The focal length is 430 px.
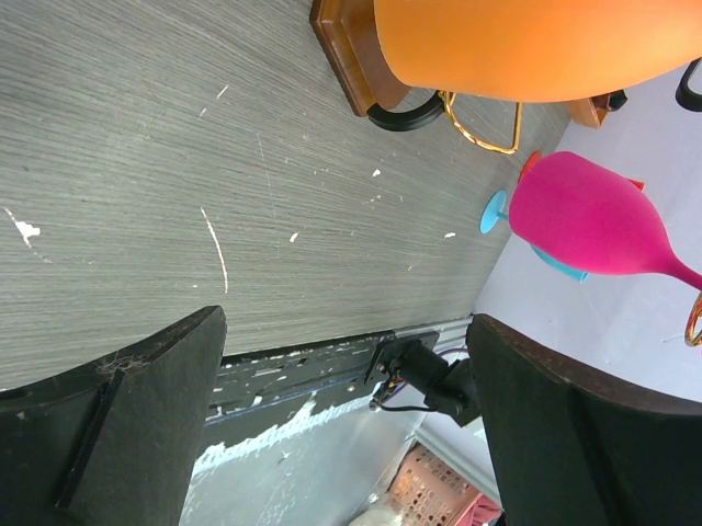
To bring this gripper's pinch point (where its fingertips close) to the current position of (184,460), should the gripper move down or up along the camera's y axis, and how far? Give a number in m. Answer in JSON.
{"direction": "down", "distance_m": 0.036}

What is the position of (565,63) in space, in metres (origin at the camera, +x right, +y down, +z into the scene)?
(0.066, -0.062, 0.131)

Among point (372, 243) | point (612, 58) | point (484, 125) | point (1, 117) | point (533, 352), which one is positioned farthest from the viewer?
point (484, 125)

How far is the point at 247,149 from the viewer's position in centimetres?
28.7

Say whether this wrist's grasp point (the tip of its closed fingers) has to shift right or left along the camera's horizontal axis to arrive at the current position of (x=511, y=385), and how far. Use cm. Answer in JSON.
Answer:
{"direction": "right", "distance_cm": 4.3}

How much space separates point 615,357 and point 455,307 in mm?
313

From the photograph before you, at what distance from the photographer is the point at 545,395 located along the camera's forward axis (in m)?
0.090

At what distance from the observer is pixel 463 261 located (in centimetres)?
70.0

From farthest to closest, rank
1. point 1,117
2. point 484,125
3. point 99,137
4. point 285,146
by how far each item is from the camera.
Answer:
point 484,125 → point 285,146 → point 99,137 → point 1,117

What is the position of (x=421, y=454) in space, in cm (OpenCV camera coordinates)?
(16.5, 44.5, 100.4)

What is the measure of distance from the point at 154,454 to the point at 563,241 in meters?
0.305

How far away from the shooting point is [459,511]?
0.919 m

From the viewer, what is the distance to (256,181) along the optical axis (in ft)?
1.000

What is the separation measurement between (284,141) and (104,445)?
261 millimetres

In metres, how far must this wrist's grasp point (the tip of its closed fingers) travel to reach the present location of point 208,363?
0.047

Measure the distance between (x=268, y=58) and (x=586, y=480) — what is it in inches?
10.71

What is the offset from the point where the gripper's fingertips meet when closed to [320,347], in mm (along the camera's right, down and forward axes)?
(-32, 77, 335)

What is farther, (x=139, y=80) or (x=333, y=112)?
(x=333, y=112)

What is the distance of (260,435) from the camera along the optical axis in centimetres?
47.0

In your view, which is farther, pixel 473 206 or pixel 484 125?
pixel 473 206

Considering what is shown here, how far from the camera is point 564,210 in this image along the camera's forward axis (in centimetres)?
31.3

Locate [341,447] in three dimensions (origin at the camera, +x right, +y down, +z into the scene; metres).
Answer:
(-0.015, 0.288, 0.673)

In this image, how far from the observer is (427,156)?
463 millimetres

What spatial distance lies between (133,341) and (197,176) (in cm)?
12.1

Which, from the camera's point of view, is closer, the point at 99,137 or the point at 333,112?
the point at 99,137

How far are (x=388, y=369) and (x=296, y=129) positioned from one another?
1.417ft

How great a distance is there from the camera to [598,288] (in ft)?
2.634
